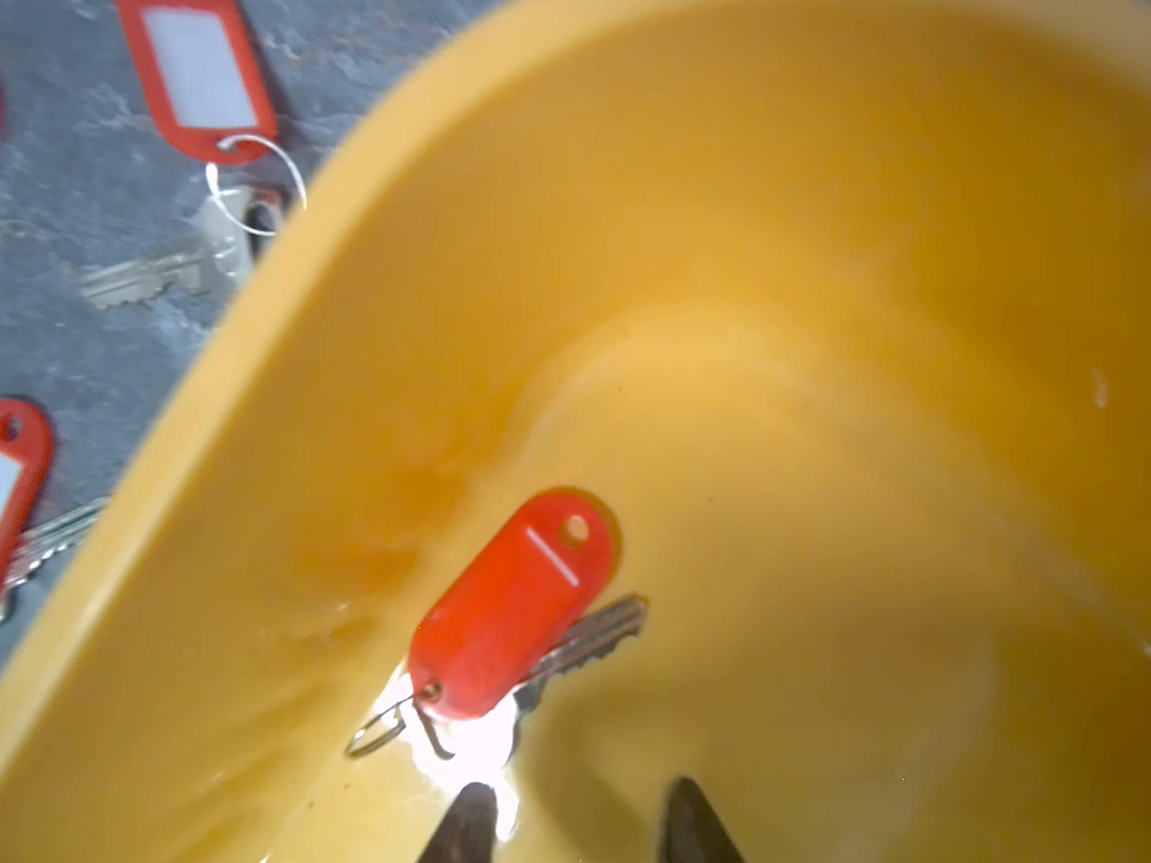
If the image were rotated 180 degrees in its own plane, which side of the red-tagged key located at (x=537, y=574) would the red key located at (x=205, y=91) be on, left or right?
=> right
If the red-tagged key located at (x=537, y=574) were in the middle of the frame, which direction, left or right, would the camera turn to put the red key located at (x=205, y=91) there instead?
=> left
